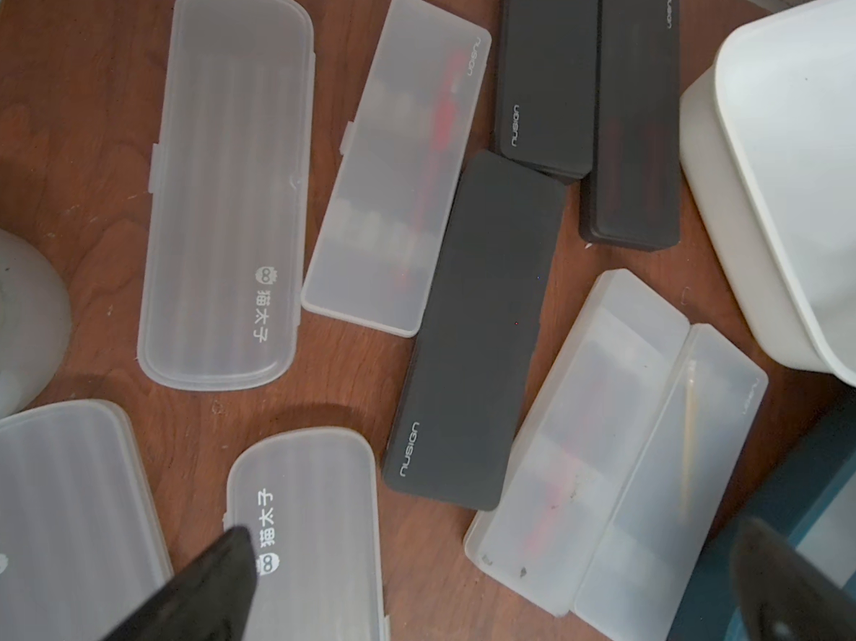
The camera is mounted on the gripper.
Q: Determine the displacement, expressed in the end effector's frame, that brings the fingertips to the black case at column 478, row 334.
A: 0.013 m to the left / 0.083 m down / 0.179 m forward
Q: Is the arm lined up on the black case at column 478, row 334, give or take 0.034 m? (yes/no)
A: no
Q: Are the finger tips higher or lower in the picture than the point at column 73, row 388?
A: lower
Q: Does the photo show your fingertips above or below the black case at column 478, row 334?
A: below
